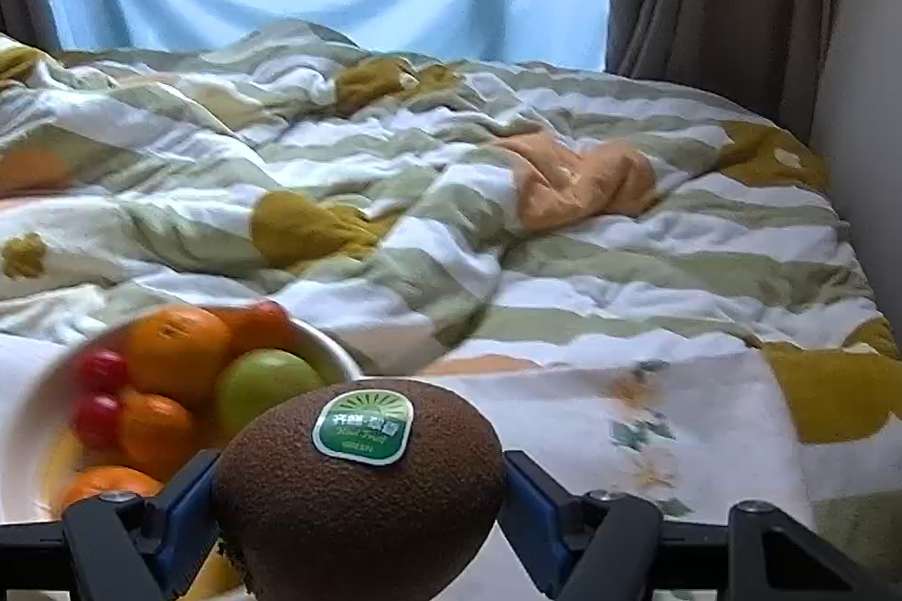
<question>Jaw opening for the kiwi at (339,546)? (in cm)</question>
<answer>About 5.4 cm</answer>
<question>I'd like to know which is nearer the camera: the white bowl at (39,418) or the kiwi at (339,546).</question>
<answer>The kiwi</answer>
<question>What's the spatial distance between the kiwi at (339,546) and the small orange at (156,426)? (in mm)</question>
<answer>About 234 mm</answer>
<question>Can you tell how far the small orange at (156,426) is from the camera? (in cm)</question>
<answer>About 32.1 cm</answer>
